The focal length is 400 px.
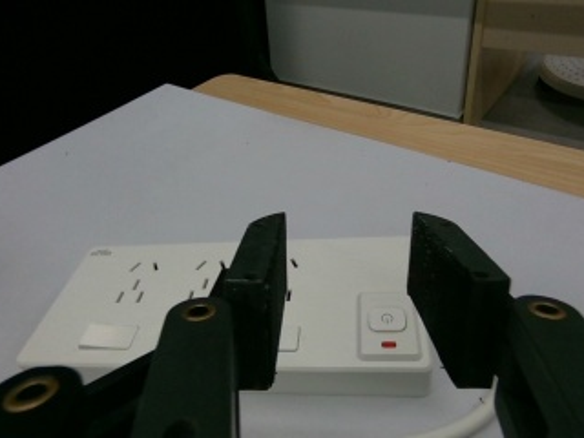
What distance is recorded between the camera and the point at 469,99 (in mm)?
1314

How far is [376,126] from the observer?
0.421 metres

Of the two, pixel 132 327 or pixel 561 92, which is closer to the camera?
pixel 132 327

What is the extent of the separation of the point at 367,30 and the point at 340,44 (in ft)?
0.427

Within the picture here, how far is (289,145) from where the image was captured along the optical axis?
1.248ft

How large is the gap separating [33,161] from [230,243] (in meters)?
0.316

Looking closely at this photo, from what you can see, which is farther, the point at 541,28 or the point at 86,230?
the point at 541,28

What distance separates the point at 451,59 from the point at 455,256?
4.583ft

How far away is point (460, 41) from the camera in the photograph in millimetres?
1221

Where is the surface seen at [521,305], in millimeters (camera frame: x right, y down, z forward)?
(39, 15, 65)

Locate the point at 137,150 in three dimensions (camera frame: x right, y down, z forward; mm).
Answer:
(-160, -72, 424)

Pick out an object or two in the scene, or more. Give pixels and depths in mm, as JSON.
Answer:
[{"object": "red-marked switch", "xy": [389, 331], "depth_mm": 186}]

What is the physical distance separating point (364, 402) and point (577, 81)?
166.9 centimetres

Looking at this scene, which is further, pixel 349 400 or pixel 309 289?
pixel 309 289

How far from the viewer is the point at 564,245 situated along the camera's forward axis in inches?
9.31

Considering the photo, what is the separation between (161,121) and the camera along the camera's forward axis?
0.468m

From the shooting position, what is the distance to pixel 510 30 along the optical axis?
1141 millimetres

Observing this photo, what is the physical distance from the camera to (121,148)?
43.2 centimetres
